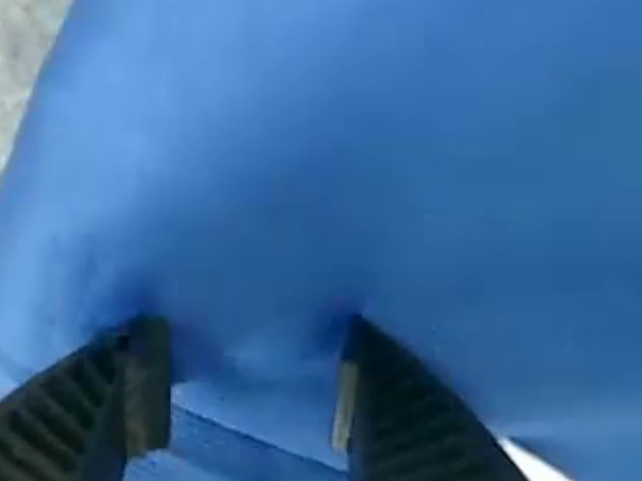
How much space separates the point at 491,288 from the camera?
14.1 centimetres

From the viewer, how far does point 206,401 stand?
0.151 metres

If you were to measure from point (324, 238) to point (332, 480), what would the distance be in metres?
0.058

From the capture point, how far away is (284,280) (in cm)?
13.7

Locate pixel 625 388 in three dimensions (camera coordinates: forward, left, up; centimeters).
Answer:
(14.9, -4.9, -2.4)

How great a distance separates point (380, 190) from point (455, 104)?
0.017 m

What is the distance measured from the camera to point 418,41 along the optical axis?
12.3 cm

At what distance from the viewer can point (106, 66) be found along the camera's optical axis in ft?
0.400

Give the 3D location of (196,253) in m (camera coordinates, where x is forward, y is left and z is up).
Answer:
(0.133, 0.019, -0.002)

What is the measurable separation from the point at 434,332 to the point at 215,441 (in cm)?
4.6

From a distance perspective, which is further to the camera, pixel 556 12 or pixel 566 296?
pixel 566 296

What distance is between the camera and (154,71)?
12.2 centimetres

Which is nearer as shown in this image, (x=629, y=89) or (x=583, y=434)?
(x=629, y=89)

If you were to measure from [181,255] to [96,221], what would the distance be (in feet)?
0.046

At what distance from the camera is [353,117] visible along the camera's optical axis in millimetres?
128

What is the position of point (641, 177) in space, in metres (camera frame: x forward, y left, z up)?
(0.136, -0.048, 0.010)

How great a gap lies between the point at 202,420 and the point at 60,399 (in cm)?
4.9

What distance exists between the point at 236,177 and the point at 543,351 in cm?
5.8

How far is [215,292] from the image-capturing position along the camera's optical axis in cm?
13.7

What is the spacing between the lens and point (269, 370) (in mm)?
147

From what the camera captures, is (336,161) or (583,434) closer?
(336,161)
